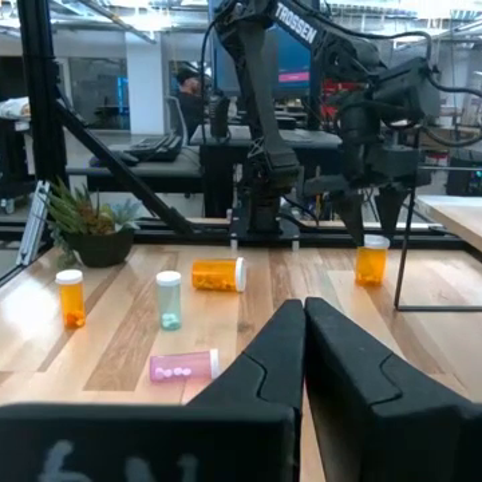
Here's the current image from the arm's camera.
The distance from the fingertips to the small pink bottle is 13.6 in.
